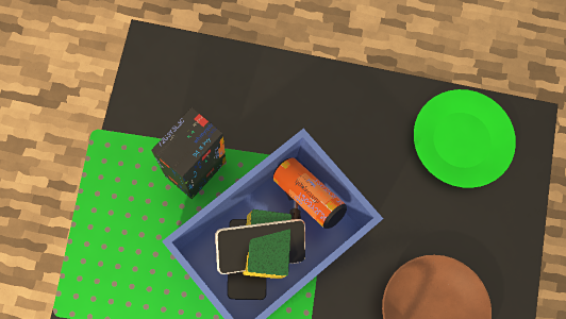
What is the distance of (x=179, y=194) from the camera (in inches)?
42.76

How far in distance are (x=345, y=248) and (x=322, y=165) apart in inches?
5.86

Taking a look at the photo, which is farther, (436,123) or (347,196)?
(436,123)

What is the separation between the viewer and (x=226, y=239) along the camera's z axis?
0.943m

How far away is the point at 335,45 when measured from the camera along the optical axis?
1906mm

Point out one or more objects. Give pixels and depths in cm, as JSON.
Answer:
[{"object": "phone", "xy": [240, 238], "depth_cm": 95.3}, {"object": "box", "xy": [190, 152], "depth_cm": 93.1}, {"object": "sponge", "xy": [268, 248], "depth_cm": 96.3}, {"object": "can", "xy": [310, 192], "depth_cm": 98.3}]

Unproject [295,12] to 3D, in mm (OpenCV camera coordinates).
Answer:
(37, -465, 1928)

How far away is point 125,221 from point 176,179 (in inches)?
5.74

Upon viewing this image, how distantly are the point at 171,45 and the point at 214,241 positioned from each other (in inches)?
15.52

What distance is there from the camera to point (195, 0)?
1918 mm

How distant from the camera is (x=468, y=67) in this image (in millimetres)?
1913

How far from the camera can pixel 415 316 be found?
41.33 inches

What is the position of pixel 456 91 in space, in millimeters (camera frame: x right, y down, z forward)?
(329, -127, 1158)

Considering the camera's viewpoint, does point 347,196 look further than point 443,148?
No

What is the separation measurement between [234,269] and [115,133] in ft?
1.188

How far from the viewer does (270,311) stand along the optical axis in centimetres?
92.3

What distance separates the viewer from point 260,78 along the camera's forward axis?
115.8cm
